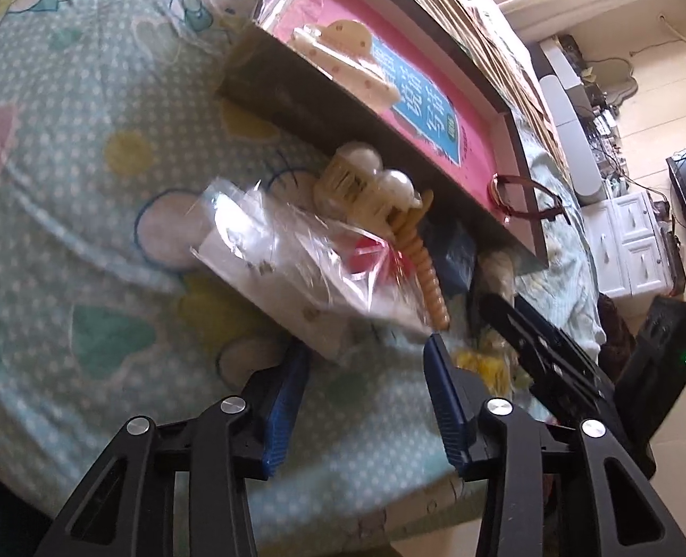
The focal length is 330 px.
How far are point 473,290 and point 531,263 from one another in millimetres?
77

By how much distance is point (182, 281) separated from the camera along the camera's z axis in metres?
0.099

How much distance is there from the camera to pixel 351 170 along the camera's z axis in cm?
13.2

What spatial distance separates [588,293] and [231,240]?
0.736 metres

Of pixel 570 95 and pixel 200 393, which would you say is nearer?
pixel 200 393

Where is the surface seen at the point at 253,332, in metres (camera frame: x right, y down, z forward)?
(-0.032, 0.019, 0.113)

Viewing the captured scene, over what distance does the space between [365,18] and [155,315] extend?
0.282 m

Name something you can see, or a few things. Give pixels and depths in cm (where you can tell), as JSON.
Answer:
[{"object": "clear earring bag", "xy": [286, 257]}, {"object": "floor", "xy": [685, 103]}, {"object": "white cabinet", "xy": [632, 241], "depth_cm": 108.8}]

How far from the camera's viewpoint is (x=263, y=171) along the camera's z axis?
0.131 meters

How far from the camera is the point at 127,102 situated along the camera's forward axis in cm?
9.2

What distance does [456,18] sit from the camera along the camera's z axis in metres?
0.452

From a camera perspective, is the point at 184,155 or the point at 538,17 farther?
the point at 538,17

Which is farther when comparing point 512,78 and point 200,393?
point 512,78

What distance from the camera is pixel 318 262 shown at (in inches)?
4.33

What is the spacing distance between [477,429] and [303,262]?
0.074 m

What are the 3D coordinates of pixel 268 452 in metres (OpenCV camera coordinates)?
(-0.018, 0.041, 0.068)

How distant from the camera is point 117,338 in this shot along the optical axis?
0.084 meters

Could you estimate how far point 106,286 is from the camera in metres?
0.084
